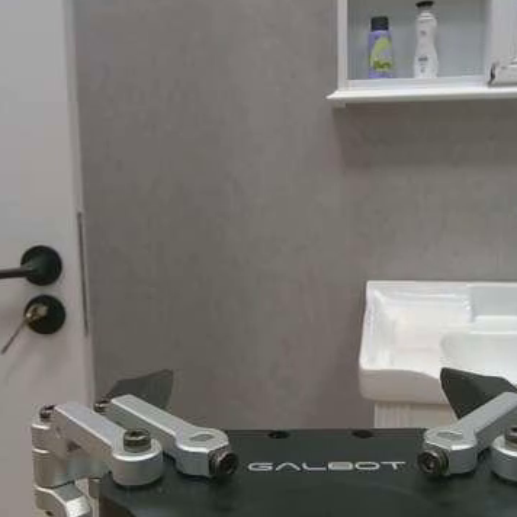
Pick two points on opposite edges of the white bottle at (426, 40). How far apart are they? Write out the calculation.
Actual size ≈ 14.7 cm
Endpoints: (426, 0), (426, 77)
Apparent size = 77 − 0 = 77 px
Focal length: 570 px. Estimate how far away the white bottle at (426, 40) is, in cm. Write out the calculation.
Distance from the camera = focal length × actual size ÷ apparent size = 570 × 14.7 ÷ 77 = 108.8 cm
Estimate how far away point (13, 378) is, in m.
0.756
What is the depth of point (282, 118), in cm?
119.7
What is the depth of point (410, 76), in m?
1.143
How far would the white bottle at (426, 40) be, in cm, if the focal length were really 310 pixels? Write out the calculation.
Distance from the camera = focal length × actual size ÷ apparent size = 310 × 14.7 ÷ 77 = 59.2 cm
